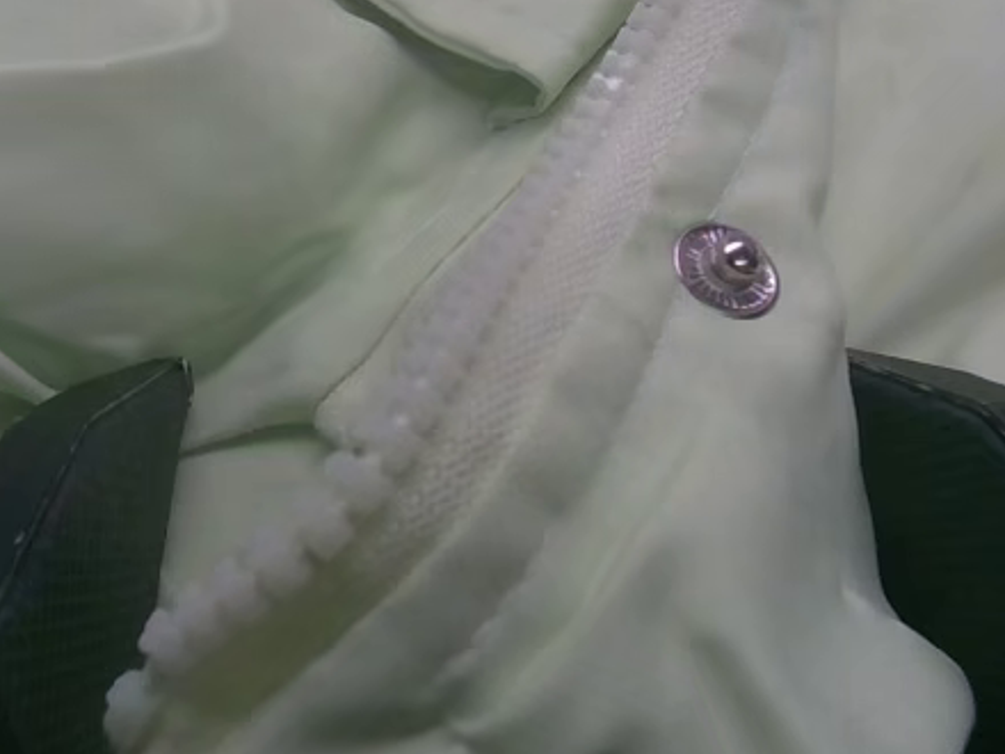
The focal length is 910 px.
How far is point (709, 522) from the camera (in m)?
0.070
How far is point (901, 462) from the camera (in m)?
0.079
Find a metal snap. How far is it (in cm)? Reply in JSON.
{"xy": [732, 266], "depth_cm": 8.1}
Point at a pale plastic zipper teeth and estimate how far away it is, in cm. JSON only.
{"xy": [457, 316], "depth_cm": 7.7}
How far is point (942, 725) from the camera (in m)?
0.070
